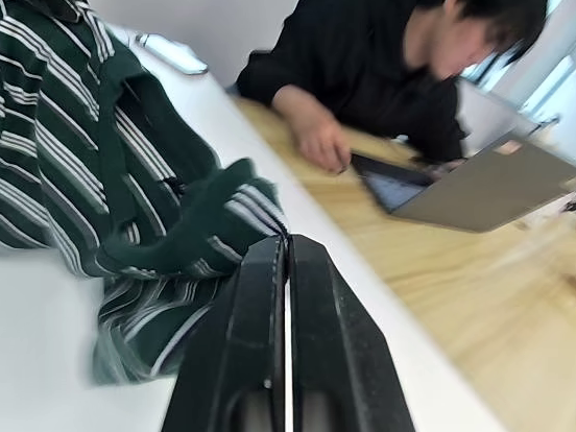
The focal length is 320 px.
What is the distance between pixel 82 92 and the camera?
0.165m

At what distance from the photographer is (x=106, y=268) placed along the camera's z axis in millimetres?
162

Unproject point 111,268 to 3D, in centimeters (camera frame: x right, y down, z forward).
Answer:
(-9.1, 2.7, 15.9)

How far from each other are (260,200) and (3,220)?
0.705 feet

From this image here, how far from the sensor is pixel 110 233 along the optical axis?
163mm

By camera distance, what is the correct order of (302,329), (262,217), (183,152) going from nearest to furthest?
(302,329)
(262,217)
(183,152)

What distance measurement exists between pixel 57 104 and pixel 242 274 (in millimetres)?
161

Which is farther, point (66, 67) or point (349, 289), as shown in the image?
point (66, 67)

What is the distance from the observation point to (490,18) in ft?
2.136

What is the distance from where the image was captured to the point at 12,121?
187 millimetres

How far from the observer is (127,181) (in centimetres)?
16.3

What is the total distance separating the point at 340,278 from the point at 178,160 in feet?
0.399

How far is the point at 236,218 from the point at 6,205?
0.197 metres

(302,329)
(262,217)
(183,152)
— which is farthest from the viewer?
(183,152)

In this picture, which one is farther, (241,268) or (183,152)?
(183,152)

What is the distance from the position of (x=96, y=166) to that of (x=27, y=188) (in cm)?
8.2

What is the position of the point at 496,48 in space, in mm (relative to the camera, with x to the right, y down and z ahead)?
(430, -345, 692)

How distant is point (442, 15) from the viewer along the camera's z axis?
70.9 cm

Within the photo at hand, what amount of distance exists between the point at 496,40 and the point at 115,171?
0.798 meters

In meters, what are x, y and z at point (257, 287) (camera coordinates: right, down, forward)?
(-0.007, 0.016, 0.068)

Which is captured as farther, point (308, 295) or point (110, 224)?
point (110, 224)

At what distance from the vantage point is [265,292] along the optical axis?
0.219ft

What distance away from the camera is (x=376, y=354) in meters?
0.057
